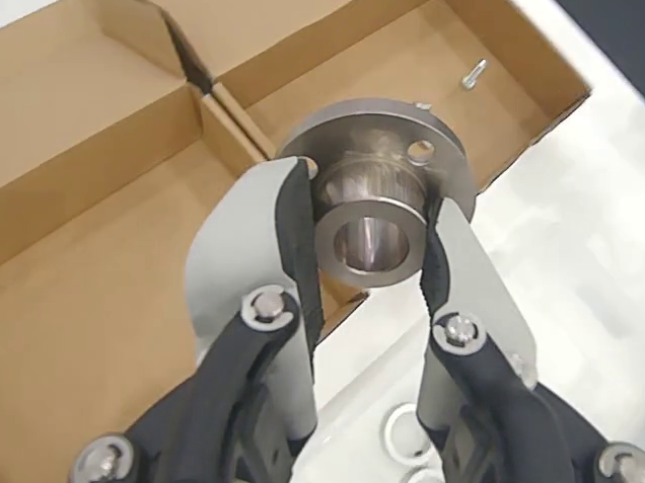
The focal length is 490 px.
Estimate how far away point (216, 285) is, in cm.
9.1
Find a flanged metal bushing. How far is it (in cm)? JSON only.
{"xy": [386, 159], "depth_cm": 12.4}
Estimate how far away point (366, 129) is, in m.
0.12
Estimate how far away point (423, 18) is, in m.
0.55
